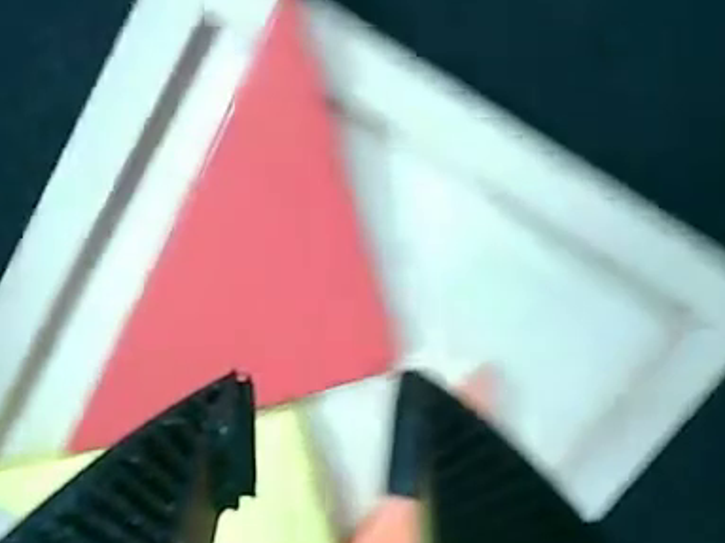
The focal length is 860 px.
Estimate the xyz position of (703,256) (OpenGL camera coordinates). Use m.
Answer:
(0.061, 0.003, -0.158)

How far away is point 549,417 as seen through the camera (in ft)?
0.56

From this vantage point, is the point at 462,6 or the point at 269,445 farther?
the point at 269,445

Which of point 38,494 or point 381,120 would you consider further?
point 38,494

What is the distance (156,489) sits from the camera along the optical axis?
104 millimetres

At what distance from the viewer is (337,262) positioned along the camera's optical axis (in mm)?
161

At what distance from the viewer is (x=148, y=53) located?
0.15 m

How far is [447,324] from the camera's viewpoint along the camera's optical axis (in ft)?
0.54

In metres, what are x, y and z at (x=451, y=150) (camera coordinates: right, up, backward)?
(0.016, 0.021, -0.154)

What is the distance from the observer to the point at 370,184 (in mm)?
158

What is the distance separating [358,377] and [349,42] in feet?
0.21

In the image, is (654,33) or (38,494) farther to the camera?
(38,494)

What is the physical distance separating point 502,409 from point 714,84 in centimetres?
7.1

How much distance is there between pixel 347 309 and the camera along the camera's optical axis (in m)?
0.16

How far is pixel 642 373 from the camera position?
0.548 feet

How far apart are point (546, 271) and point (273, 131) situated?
5.7 cm

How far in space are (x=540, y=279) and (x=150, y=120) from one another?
0.08 metres

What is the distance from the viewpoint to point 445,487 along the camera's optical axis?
105 millimetres

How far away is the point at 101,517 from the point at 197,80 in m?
0.08

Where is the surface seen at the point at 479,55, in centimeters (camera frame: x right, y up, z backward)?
(2.1, 3.8, -15.3)

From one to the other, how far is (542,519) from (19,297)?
0.356 feet
